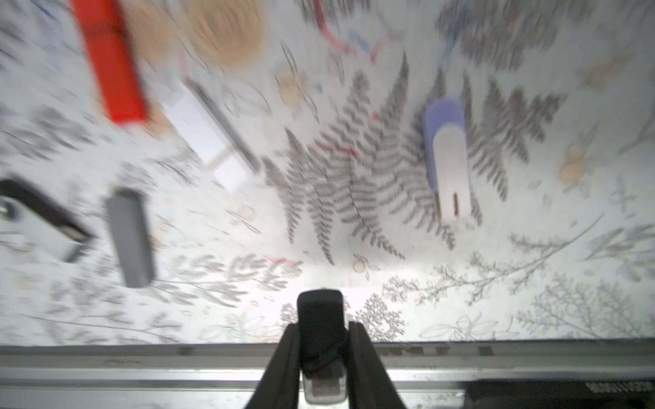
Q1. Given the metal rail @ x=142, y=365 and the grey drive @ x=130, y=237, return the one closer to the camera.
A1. The grey drive.

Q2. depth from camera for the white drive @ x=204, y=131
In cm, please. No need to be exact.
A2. About 12 centimetres.

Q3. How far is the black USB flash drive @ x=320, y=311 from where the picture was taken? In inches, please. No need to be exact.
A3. About 3 inches.

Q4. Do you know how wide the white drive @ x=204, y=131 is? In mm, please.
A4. About 20 millimetres.

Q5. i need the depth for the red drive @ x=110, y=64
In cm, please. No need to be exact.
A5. About 11 centimetres.

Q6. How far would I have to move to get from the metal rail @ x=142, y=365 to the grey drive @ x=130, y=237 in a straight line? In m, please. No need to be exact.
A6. About 0.10 metres.

